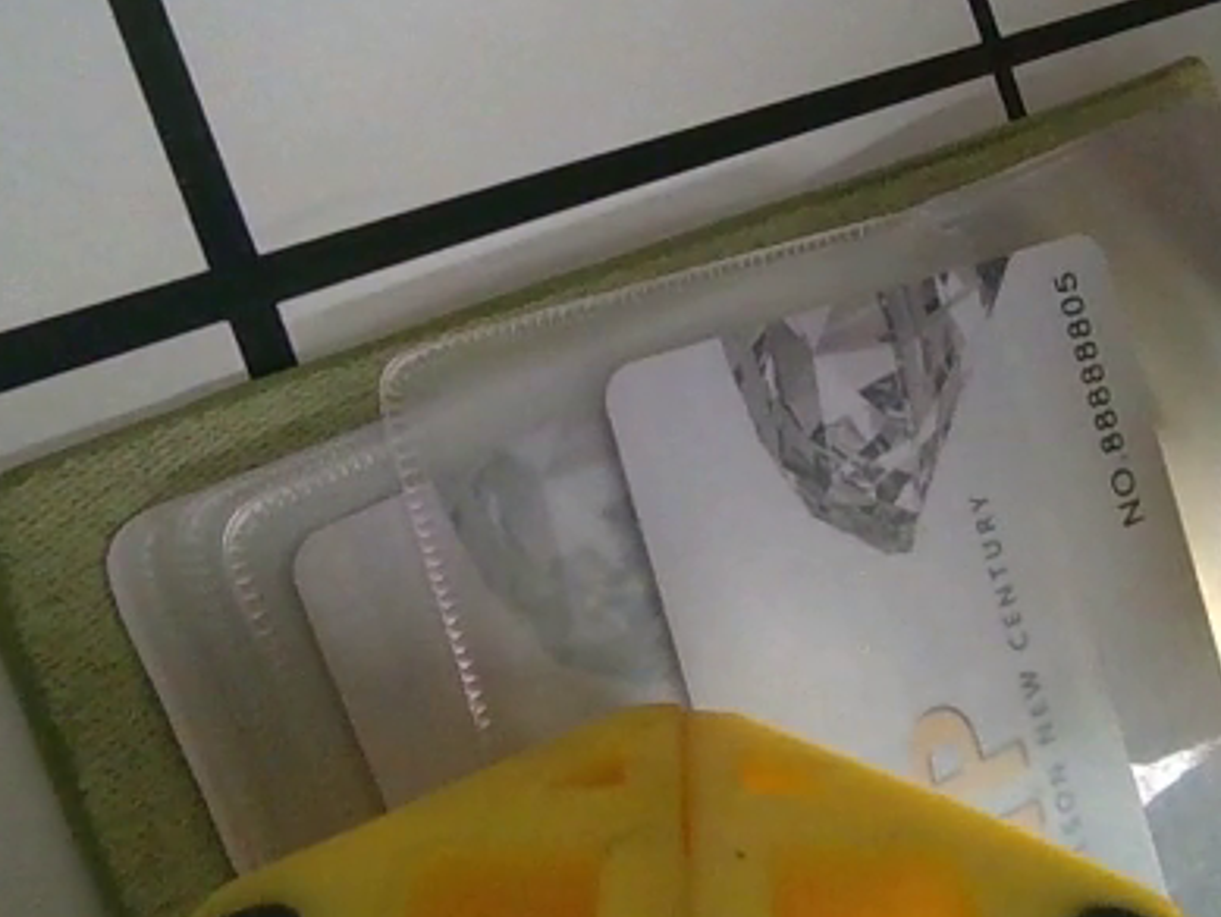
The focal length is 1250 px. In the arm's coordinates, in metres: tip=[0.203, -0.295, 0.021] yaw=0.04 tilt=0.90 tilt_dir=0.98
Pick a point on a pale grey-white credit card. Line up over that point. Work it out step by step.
Pale grey-white credit card: at (908, 569)
Going straight down, the gripper lands at: (570, 759)
Offset right in the image ≈ 0.023 m
Offset up in the image ≈ 0.016 m
Image right, in the arm's axes = (cos(yaw), sin(yaw)) = (cos(0.04), sin(0.04)) = (0.999, 0.040)
Image up, in the arm's axes = (-sin(yaw), cos(yaw)) = (-0.040, 0.999)
Move = offset right × image right + offset up × image up = 0.023 × (0.999, 0.040) + 0.016 × (-0.040, 0.999) = (0.022, 0.017) m
Target = tip + move = (0.203, -0.295) + (0.022, 0.017) = (0.225, -0.278) m
Distance to move = √(0.022² + 0.017²) = 0.028 m
Lined up already (within 0.02 m)? 0.028 ≥ 0.02, so no
